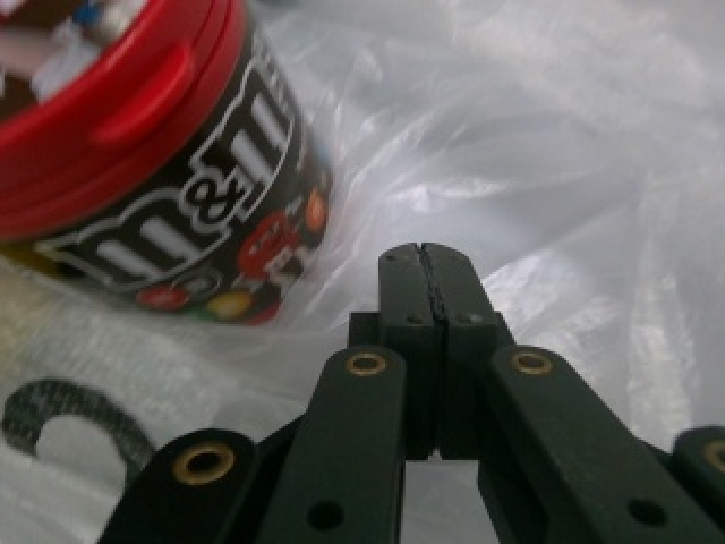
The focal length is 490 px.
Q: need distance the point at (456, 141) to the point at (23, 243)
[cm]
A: 10.1 cm.
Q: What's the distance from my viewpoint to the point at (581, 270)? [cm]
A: 11.1 cm.
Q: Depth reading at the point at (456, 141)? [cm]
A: 13.4 cm.
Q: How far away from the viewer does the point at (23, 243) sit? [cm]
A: 7.6 cm.
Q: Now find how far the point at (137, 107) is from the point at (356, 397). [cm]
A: 4.7 cm.
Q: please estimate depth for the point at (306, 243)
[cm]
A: 11.3 cm.
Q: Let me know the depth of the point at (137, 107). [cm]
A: 6.5 cm.
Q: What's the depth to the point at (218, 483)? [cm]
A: 5.5 cm.
